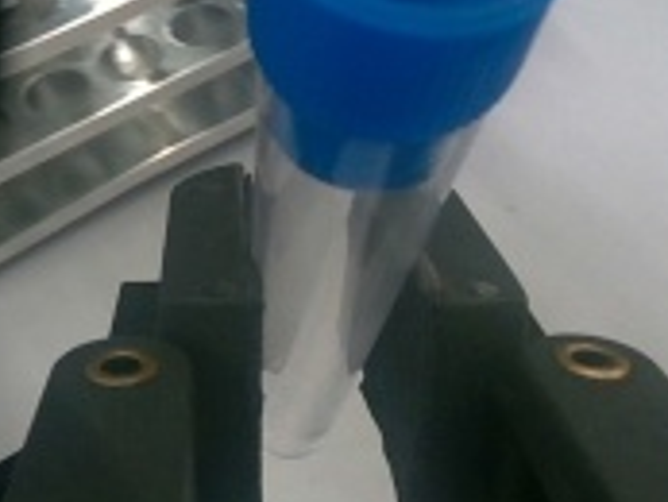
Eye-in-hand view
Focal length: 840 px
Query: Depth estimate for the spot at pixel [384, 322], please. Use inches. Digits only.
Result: 3.4
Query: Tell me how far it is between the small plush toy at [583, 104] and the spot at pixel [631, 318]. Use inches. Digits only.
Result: not in this picture
